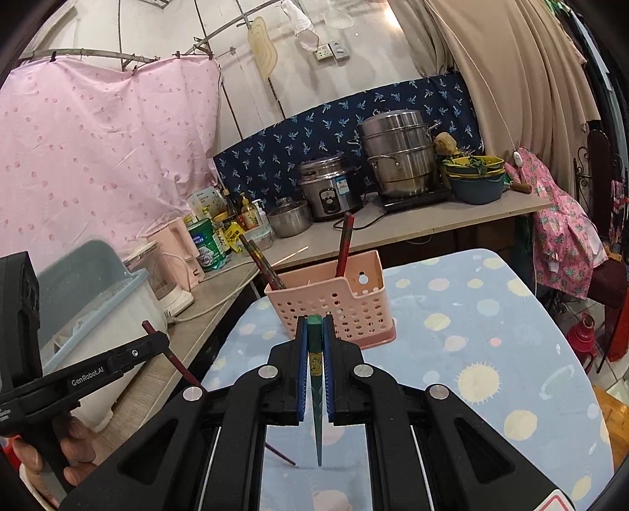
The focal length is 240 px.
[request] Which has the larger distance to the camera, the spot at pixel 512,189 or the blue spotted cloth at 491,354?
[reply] The spot at pixel 512,189.
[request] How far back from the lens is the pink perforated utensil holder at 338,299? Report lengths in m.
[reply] 0.361 m.
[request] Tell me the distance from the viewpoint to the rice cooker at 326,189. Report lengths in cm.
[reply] 95.8 cm.
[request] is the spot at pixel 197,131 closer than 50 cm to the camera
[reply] Nope.
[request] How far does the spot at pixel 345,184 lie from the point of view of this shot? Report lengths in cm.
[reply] 96.5 cm.
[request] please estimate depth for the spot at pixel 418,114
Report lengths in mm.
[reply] 706 mm.
